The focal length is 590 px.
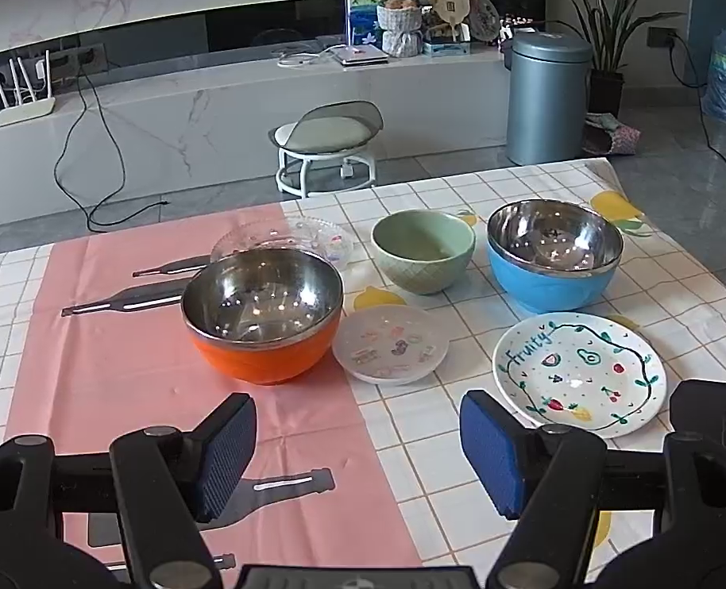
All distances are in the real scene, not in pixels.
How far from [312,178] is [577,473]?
62.40 inches

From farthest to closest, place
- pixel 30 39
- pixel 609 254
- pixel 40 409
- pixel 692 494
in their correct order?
pixel 30 39 → pixel 609 254 → pixel 40 409 → pixel 692 494

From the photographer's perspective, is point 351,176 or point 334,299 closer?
point 334,299

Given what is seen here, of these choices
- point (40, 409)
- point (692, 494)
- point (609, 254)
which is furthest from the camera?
point (609, 254)

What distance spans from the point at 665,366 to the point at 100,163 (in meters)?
1.526

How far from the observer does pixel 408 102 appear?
1.669m

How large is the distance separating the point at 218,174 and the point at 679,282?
1365 millimetres

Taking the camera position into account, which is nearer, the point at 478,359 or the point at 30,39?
the point at 478,359

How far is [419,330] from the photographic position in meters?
0.502

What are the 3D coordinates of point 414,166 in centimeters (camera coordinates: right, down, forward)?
(15.2, -37.9, 172.5)

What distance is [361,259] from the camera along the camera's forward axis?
1.965 ft

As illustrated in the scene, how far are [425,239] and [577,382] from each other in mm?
213

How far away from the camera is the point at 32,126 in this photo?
4.631 ft

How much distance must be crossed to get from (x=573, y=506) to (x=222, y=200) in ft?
5.221

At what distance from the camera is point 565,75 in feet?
4.917

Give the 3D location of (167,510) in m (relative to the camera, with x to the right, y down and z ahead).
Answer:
(-0.026, 0.029, 0.073)

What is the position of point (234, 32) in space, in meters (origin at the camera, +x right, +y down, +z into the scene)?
(-0.395, -0.806, 1.670)

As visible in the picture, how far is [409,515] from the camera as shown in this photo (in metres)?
0.358

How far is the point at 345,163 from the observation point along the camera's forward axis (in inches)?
64.79

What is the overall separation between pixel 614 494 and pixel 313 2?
6.086 ft

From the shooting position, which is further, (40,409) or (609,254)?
(609,254)

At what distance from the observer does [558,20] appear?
1863mm

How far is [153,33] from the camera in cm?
159.7
